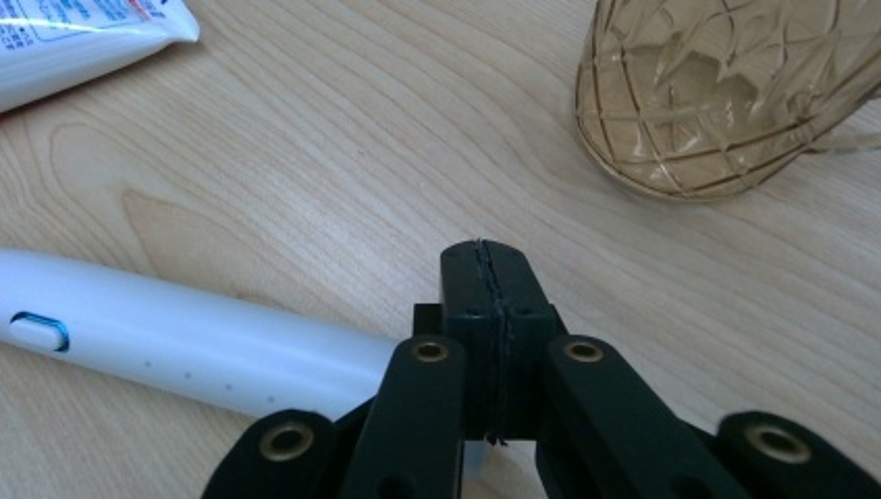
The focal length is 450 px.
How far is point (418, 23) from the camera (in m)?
0.177
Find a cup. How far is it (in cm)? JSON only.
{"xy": [719, 80], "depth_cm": 10.2}
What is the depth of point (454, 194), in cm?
14.3
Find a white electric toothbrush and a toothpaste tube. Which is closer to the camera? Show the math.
White electric toothbrush: at (246, 358), depth ≈ 10.7 cm
Toothpaste tube: at (69, 38), depth ≈ 15.1 cm
Depths: 10.7 < 15.1
Closer: white electric toothbrush
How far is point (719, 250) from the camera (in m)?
0.133
